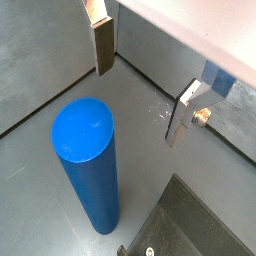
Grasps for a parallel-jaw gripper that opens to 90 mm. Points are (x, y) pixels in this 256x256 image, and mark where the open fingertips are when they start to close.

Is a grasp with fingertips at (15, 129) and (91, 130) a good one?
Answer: No

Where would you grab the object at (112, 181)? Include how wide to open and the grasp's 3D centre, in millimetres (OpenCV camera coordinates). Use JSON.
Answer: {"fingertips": [[50, 176], [127, 140]], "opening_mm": 64, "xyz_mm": [-27, 17, 126]}

